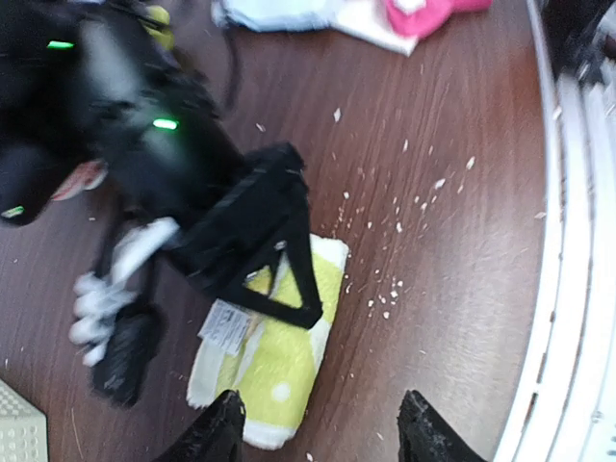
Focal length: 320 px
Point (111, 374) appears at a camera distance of 12 centimetres.
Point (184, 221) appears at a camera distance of 13 centimetres.
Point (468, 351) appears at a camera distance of 19 centimetres.
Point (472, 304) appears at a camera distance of 20 centimetres.
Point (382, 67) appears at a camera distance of 27 centimetres.
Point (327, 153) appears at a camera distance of 25 centimetres.
